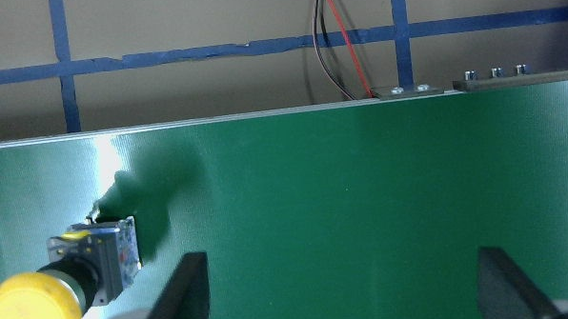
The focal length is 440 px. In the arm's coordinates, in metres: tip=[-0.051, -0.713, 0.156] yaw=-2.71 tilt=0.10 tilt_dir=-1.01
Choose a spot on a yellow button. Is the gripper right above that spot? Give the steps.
Yellow button: pixel (34, 299)
Going straight down, the gripper lands at: (331, 203)
Gap right in the image ≈ -0.134 m
Gap up in the image ≈ -0.028 m
Image right, in the arm's axes = (cos(yaw), sin(yaw)) = (cos(-2.71), sin(-2.71)) = (-0.908, -0.418)
Image up, in the arm's axes = (-sin(yaw), cos(yaw)) = (0.418, -0.908)
Move = gap right × image right + gap up × image up = -0.134 × (-0.908, -0.418) + (-0.028) × (0.418, -0.908) = (0.110, 0.081) m
Goal = tip + move = (-0.051, -0.713) + (0.110, 0.081) = (0.059, -0.632) m
Length of the move = √(0.110² + 0.081²) = 0.137 m
Lined up (within 0.02 m)? 0.137 ≥ 0.02, so no
